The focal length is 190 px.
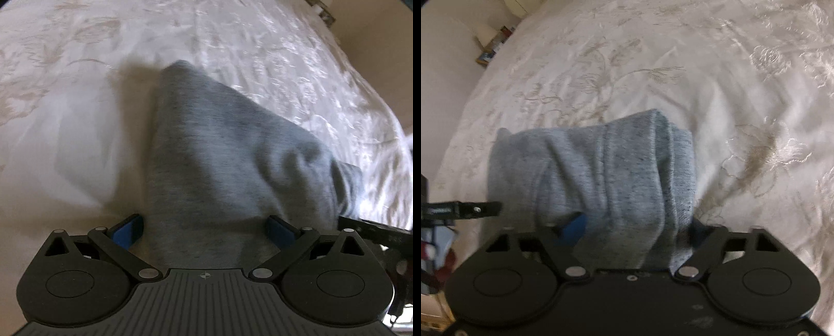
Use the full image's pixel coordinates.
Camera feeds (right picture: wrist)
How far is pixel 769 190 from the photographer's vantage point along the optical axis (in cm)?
13.8

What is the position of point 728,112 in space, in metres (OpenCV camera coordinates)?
(0.100, -0.068, 0.172)

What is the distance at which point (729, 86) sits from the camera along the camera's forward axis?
0.18m

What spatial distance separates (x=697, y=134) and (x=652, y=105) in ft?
0.21

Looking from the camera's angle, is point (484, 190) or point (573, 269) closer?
point (573, 269)

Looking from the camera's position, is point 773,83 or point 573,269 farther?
point 773,83

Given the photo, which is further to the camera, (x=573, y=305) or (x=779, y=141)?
(x=779, y=141)

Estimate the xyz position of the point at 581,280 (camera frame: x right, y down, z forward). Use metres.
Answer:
(-0.016, 0.033, 0.055)

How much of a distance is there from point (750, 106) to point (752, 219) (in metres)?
0.12

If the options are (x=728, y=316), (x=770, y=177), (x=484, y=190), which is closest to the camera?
(x=728, y=316)

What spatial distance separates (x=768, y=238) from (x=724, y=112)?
0.462 feet

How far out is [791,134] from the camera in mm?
138

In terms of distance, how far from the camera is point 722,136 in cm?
16.8

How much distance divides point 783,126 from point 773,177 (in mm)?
57

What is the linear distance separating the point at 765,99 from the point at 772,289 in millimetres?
195

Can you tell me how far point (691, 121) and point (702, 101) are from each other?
0.094 ft

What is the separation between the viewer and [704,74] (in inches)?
7.62

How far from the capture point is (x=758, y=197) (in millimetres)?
140

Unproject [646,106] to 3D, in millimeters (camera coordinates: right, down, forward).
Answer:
(17, -84, 211)

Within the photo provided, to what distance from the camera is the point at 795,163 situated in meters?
0.13

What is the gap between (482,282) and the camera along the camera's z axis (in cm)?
4.2

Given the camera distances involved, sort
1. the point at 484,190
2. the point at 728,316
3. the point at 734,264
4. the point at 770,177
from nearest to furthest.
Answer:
the point at 728,316 → the point at 734,264 → the point at 770,177 → the point at 484,190

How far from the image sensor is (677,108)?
195mm
